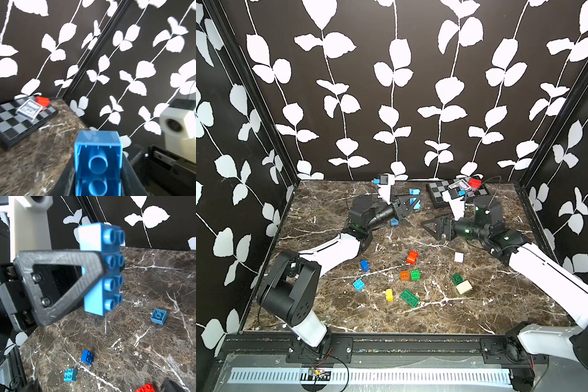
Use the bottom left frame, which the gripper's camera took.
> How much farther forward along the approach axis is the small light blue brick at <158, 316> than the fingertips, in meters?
0.265 m or so.
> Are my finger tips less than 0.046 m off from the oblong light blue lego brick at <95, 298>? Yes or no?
no
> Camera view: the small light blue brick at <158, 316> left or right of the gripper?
Right, no doubt.
